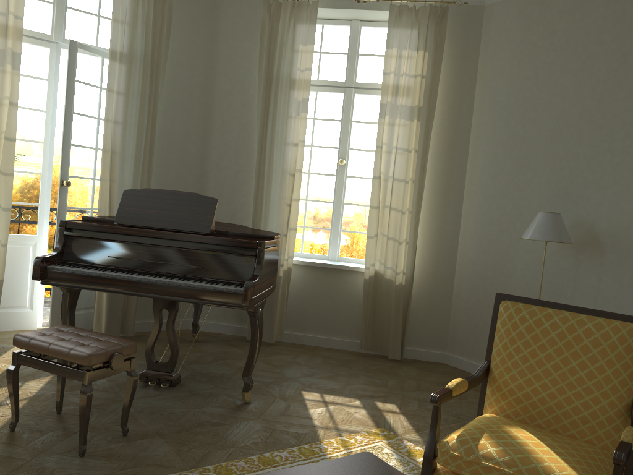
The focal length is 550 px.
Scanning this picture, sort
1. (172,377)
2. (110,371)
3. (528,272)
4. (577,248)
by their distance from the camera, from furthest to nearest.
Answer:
(528,272), (577,248), (172,377), (110,371)

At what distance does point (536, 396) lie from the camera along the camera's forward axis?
244cm

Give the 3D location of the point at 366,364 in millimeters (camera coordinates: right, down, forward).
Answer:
(464, 1186, 5117)

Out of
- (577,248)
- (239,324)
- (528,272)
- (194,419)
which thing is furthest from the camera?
(239,324)

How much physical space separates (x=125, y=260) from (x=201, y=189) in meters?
2.05

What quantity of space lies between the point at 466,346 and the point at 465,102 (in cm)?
234

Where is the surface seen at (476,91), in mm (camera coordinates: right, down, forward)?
(1545, -1408, 5281)

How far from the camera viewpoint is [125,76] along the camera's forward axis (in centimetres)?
503

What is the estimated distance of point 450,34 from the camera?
531 centimetres

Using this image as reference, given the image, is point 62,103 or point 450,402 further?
point 62,103

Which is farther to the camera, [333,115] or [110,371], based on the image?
[333,115]

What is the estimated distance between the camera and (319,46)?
5822 millimetres

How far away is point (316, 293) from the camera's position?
561 centimetres

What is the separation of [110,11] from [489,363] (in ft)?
15.9

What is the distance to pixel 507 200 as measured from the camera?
4963mm

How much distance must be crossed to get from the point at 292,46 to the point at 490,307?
311 cm

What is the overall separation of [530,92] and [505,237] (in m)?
1.29

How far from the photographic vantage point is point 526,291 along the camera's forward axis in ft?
15.6

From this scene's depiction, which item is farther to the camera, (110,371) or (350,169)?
(350,169)

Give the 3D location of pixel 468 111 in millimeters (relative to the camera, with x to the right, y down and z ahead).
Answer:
(1477, -1219, 5313)

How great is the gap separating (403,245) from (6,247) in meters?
3.51

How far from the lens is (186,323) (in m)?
5.80

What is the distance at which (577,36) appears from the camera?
4.50 metres
